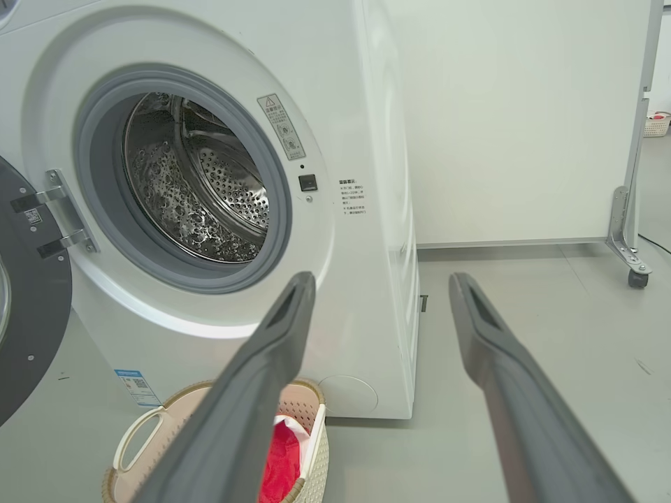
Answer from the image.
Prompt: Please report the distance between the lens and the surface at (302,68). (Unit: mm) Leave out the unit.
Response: 340

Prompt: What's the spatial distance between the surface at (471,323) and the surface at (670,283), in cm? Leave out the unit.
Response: 101.0

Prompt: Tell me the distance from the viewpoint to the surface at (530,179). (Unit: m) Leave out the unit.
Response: 0.845

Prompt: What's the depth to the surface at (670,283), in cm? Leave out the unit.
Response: 73.2

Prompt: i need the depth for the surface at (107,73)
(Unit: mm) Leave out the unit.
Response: 395

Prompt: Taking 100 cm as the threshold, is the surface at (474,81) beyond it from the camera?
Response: no

